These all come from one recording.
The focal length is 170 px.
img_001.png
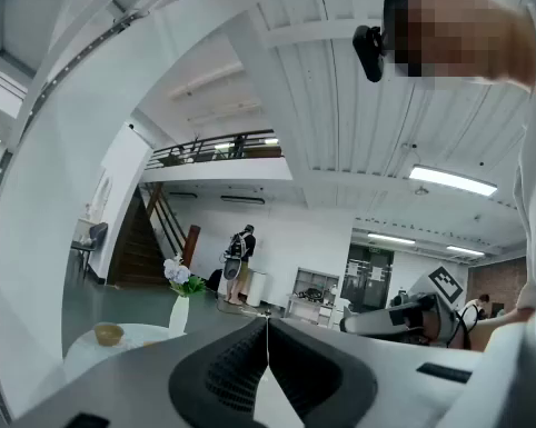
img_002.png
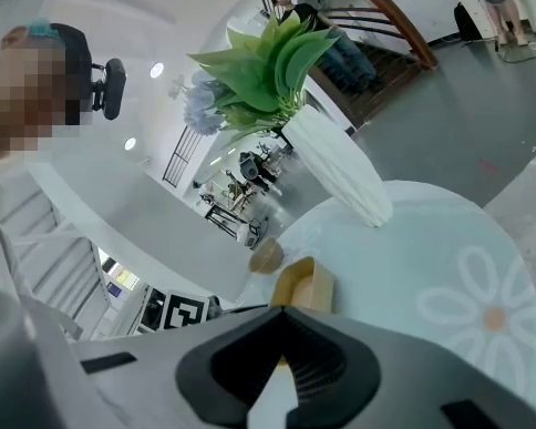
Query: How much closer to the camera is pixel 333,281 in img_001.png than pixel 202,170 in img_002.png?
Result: 243 cm
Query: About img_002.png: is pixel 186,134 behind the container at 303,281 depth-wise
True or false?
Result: true
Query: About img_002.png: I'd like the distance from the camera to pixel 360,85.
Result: roughly 182 cm
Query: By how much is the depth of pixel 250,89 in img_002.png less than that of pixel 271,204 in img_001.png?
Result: 393 cm
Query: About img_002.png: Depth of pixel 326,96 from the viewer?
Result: roughly 168 cm
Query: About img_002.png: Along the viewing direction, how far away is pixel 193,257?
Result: roughly 50 cm
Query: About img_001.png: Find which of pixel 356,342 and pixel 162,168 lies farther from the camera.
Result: pixel 162,168
